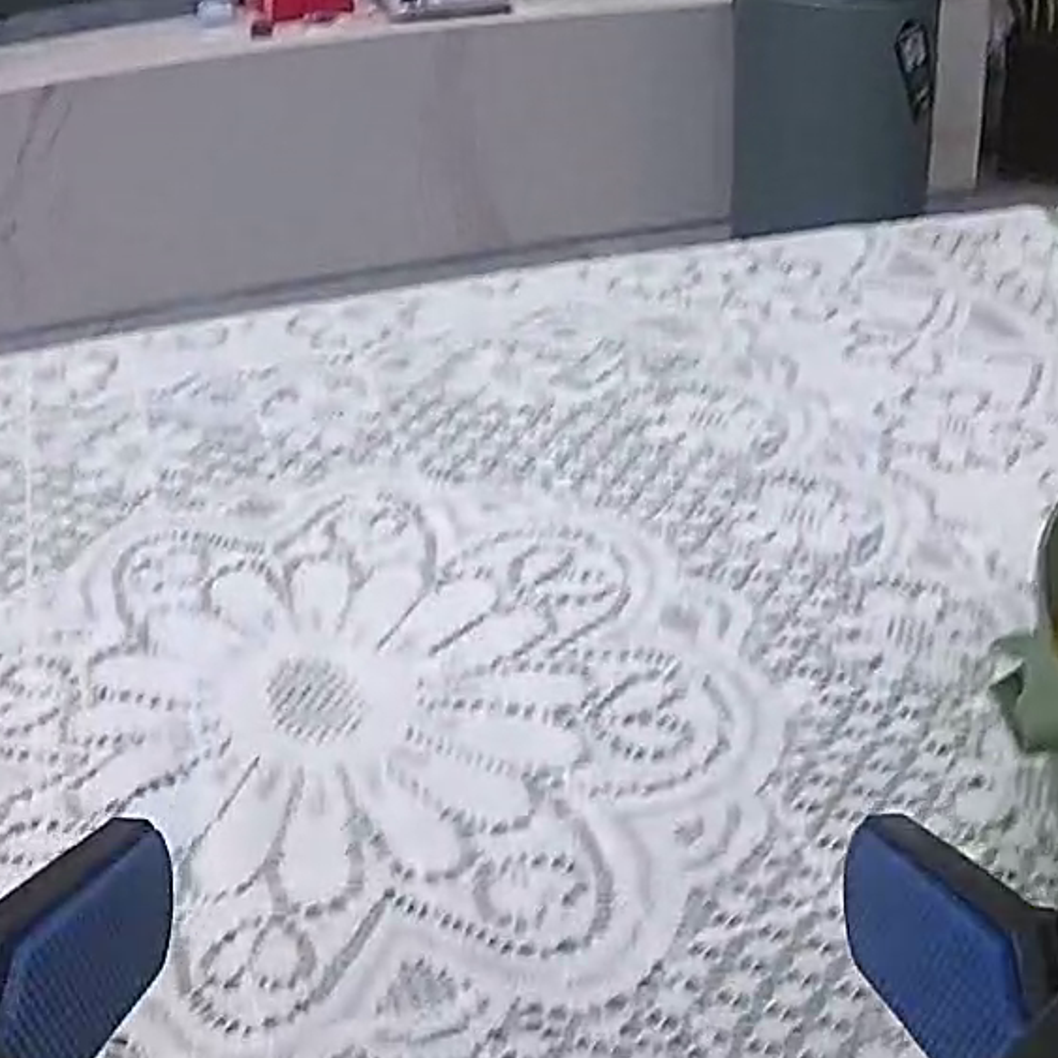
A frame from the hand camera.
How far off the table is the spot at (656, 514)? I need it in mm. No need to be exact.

0mm

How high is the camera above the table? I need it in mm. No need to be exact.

255mm

